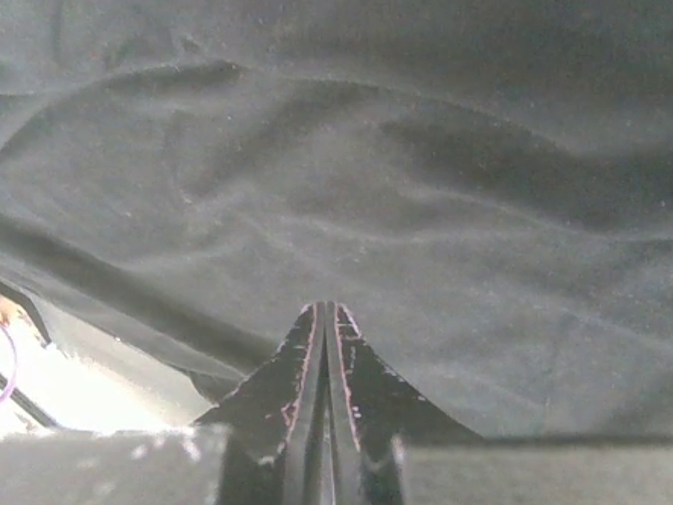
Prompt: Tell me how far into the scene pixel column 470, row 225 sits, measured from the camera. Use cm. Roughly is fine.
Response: 18

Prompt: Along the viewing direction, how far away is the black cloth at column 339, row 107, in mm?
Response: 175

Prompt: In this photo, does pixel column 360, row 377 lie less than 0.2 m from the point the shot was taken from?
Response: Yes.

